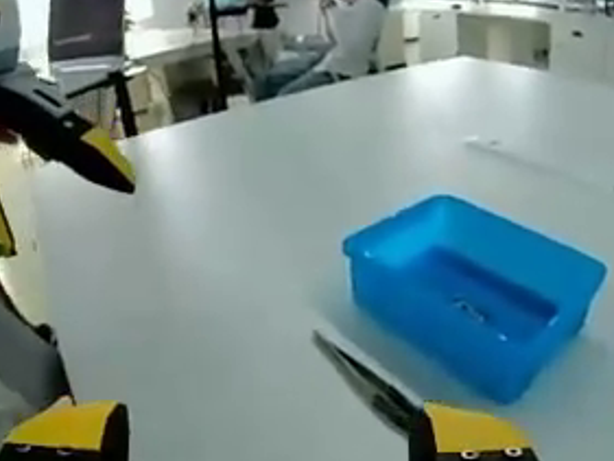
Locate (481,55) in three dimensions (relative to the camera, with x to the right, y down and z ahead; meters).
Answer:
(1.316, -1.267, 3.081)

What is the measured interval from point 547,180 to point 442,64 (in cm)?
73.8

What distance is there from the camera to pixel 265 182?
57.7cm

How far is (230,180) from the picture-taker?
592mm

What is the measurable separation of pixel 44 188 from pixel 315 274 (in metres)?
0.482

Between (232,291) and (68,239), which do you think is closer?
(232,291)

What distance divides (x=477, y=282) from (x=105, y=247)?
370 millimetres

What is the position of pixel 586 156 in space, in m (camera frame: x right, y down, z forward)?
(0.403, -0.099, 0.571)

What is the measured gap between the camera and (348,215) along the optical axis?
0.486 metres

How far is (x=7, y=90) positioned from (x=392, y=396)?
1.019 ft

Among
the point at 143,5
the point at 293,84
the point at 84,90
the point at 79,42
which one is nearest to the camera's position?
the point at 84,90

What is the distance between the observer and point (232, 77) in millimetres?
2479

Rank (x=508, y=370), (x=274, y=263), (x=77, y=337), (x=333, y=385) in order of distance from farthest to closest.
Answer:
1. (x=274, y=263)
2. (x=77, y=337)
3. (x=333, y=385)
4. (x=508, y=370)

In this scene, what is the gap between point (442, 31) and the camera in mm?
3092

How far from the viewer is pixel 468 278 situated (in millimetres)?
370

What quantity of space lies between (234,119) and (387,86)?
13.98 inches

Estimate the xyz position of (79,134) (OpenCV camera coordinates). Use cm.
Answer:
(-13.8, -5.8, 25.4)

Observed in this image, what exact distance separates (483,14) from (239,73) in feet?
5.842

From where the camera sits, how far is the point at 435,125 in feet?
2.354

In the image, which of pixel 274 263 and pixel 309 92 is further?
pixel 309 92

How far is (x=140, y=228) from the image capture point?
1.630ft

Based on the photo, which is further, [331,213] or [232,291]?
[331,213]

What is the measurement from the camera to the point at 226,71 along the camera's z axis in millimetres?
2425
